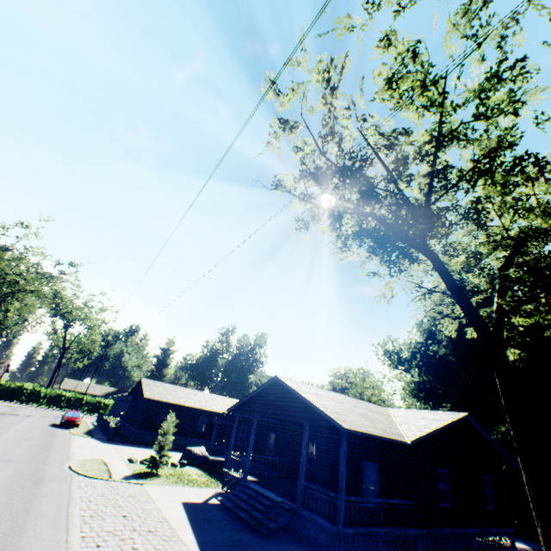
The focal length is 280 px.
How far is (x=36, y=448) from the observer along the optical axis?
18.6 m

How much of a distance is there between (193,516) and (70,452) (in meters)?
13.1

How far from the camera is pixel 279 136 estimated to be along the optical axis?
43.3 ft

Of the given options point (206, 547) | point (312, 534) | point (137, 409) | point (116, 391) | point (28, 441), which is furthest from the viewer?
point (116, 391)

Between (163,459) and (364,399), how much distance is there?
66586mm

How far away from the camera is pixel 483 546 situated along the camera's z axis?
1628 centimetres

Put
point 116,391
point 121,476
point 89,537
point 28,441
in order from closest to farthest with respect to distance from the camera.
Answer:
1. point 89,537
2. point 121,476
3. point 28,441
4. point 116,391

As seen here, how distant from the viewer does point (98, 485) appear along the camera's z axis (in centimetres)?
1370

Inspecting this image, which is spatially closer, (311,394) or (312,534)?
(312,534)

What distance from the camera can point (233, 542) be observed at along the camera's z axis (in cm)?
1036

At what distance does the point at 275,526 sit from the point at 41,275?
141 ft

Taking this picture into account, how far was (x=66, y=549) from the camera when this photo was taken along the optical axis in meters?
7.80

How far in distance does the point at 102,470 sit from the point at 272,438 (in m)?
19.0

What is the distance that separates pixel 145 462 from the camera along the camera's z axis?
66.8ft

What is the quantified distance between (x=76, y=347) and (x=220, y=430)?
6520cm

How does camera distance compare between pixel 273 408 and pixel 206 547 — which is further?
pixel 273 408

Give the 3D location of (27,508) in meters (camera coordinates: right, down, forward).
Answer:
(-8.88, 8.33, 9.85)

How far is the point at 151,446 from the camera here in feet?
96.2

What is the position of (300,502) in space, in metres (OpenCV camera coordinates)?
(1.15, 10.24, 12.43)

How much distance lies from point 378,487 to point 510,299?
1194cm

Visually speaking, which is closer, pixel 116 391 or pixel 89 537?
pixel 89 537

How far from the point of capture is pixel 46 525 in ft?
29.2

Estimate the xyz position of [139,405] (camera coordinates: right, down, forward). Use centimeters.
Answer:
(-1709, 1644, 3472)
